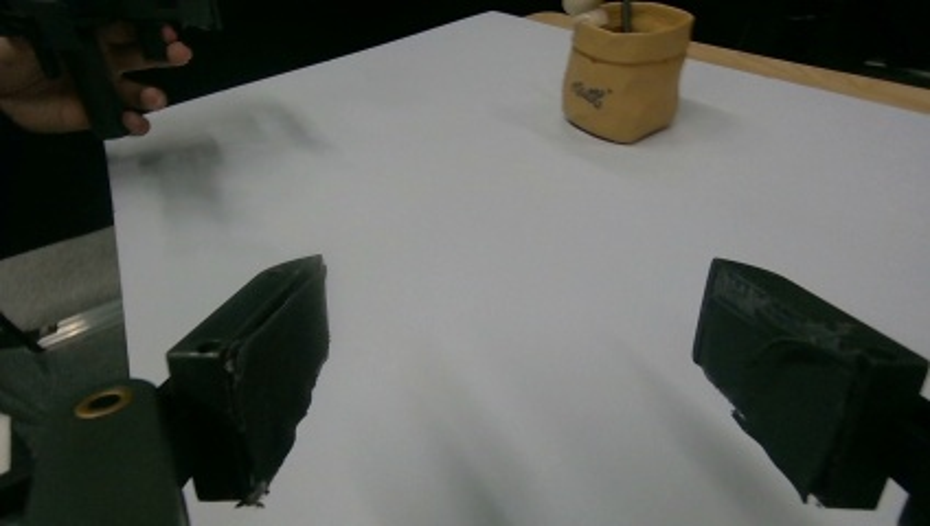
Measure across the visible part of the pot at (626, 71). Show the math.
Actual size ≈ 7.6 cm
Edges: (569, 59), (679, 80)
Size in the image = √((679 - 569)² + (80 - 59)²) = 112 px
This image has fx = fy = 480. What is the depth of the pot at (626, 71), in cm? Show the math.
Distance from the camera = focal length × actual size / size in the image = 480 × 7.6 / 112 = 32.6 cm
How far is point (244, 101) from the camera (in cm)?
51.1
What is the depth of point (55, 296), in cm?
146.4
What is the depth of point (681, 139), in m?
0.34
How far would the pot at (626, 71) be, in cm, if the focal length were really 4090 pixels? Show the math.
Distance from the camera = focal length × actual size / size in the image = 4090 × 7.6 / 112 = 277.5 cm
